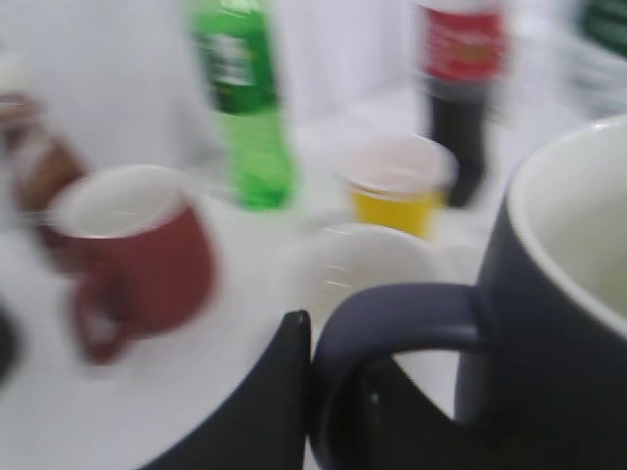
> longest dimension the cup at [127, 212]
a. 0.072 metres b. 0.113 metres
b. 0.113 metres
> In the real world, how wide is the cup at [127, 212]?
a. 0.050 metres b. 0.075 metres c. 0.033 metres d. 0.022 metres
b. 0.075 metres
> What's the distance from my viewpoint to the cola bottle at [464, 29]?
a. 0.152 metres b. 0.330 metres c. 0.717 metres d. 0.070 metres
b. 0.330 metres
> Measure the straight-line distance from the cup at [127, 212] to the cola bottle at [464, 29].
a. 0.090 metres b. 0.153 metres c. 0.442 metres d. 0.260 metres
d. 0.260 metres
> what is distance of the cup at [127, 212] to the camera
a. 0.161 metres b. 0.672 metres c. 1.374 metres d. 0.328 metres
d. 0.328 metres
